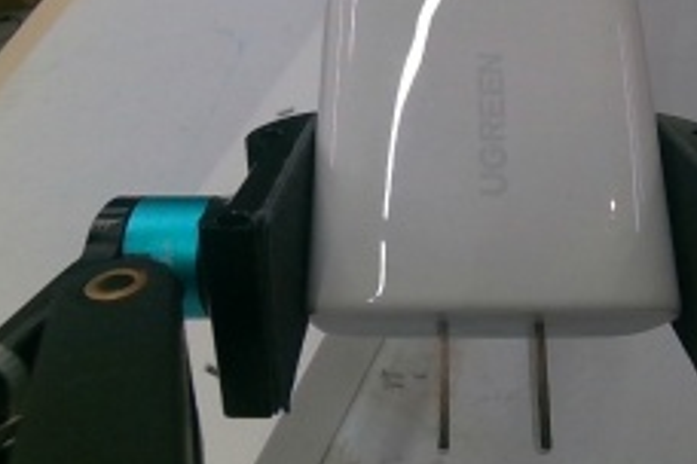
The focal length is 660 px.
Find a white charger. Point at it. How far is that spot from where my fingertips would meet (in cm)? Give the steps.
Where the fingertips would meet: at (482, 196), depth ≈ 11.2 cm
White charger: at (490, 221), depth ≈ 9.4 cm
Forward = object depth − fingertip depth = 9.4 − 11.2 = -1.8 cm
Right of the fingertips ≈ -0.1 cm
Down from the fingertips ≈ 0.2 cm
Total distance = √(forward² + right² + down²) = √((-1.8)² + (-0.1)² + 0.2²) = 1.8 cm
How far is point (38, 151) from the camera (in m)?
0.38
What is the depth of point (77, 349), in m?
0.06
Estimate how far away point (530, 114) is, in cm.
10.1
